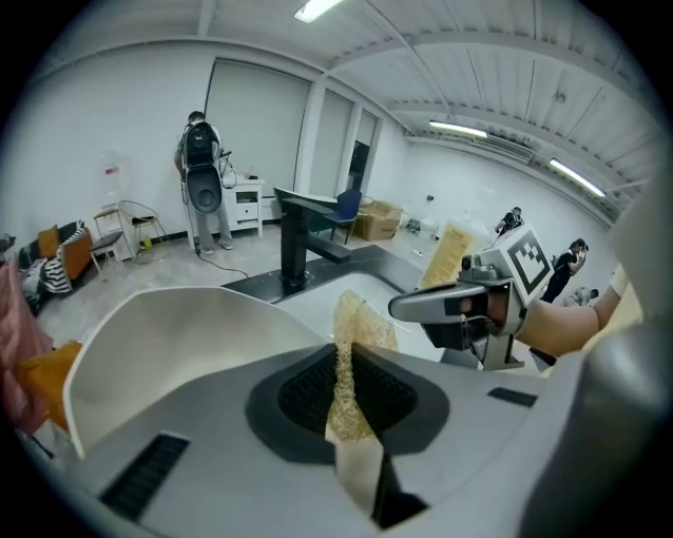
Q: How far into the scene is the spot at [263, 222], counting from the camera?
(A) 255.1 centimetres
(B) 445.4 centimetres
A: A
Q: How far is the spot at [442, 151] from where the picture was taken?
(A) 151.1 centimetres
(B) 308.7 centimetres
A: B
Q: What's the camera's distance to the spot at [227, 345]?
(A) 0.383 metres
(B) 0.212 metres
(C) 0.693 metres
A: B
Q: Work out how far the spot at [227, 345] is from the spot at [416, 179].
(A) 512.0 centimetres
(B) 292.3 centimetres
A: A
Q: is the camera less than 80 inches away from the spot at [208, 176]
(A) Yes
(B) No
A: A
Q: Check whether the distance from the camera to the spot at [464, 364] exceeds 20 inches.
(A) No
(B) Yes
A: A
